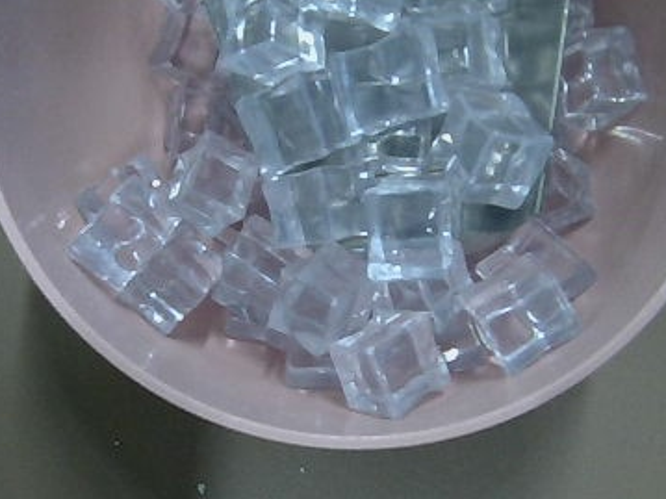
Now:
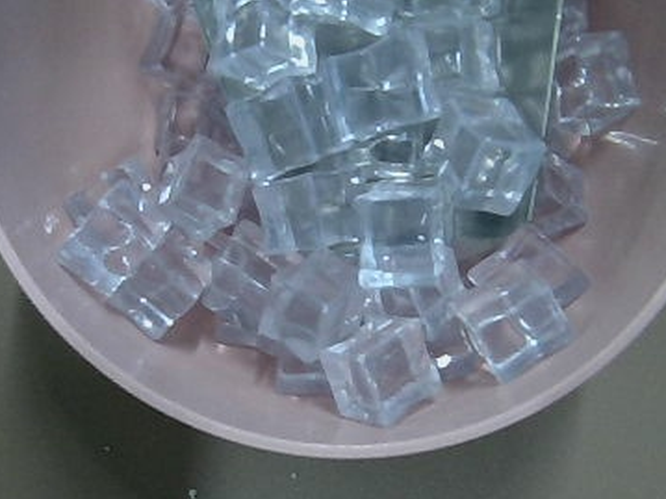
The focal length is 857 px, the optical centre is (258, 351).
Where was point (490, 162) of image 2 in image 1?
[498, 156]
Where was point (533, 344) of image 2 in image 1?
[540, 336]
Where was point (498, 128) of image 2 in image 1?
[505, 123]
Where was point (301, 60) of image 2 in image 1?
[310, 56]
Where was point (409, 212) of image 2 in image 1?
[417, 206]
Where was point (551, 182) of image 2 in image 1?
[558, 177]
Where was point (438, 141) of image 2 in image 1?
[446, 136]
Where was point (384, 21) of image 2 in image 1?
[393, 17]
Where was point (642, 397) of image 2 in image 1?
[649, 392]
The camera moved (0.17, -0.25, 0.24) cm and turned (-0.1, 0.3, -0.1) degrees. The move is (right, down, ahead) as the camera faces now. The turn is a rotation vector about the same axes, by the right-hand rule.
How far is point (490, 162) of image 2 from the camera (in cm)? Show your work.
Match in image 1: (498, 156)
Lens distortion: small
Without the rotation = (498, 156) rotated by (0.1, -0.3, 0.1) degrees = (494, 155)
Disparity in y = 155 − 162 = -7 px, too small to triangulate
Depth by eye ≈ 22.4 cm
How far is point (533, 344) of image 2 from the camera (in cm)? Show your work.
Match in image 1: (540, 336)
Lens distortion: small
Without the rotation = (540, 336) rotated by (0.1, -0.3, 0.1) degrees = (535, 335)
Disparity in y = 335 − 344 = -9 px, too small to triangulate
Depth by eye ≈ 23.8 cm
